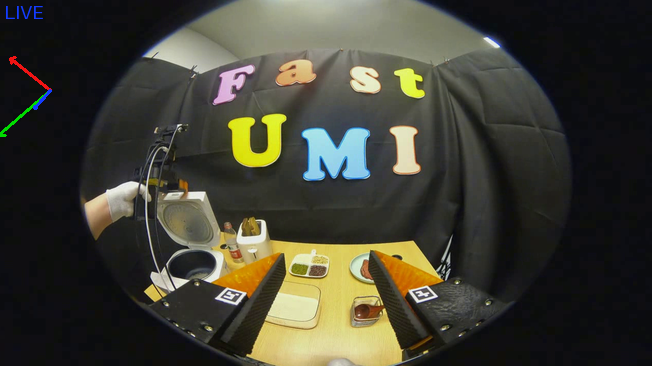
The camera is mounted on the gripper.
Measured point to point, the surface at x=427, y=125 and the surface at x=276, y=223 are 1084 mm apart.
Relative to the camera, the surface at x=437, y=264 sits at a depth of 794 mm.
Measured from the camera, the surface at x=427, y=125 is 778 mm away.
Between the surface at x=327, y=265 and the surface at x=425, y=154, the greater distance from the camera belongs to the surface at x=425, y=154.
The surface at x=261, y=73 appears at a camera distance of 707 mm.
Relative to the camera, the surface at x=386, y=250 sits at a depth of 699 mm.
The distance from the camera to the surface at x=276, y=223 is 872 mm.
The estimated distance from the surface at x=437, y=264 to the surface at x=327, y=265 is 813 mm.
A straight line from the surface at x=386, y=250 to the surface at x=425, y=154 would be 623 mm long.
